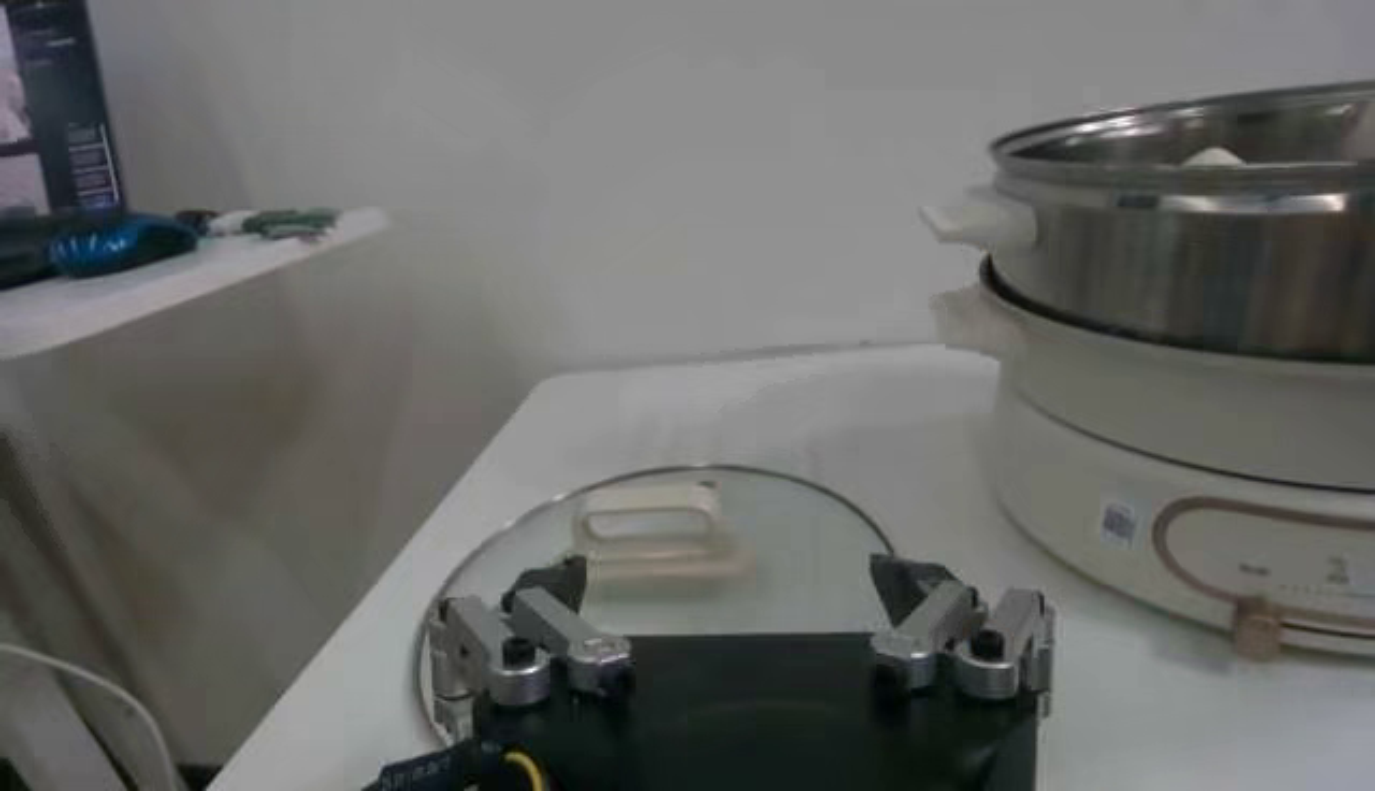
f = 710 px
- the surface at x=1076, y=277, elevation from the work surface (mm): 172
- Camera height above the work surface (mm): 274
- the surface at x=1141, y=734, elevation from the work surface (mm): 0
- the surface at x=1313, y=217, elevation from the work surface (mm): 204
